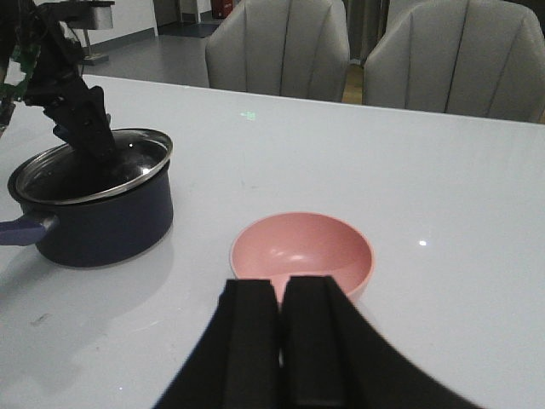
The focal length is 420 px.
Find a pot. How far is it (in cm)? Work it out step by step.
Pixel: (94, 213)
Opposite edges: (85, 156), (86, 266)
Span in pixels = √((86 − 85)² + (266 − 156)²) = 110 px
True span ≈ 11.9 cm
Distance = focal length × true span ÷ span in pixels = 420 × 11.9 ÷ 110 = 45.4 cm
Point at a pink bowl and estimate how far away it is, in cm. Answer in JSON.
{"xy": [283, 246], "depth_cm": 45.1}
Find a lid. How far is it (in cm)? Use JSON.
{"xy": [61, 176], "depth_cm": 44.5}
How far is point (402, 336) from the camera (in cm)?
37.8
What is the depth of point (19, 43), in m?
0.331
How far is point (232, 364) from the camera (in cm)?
7.8
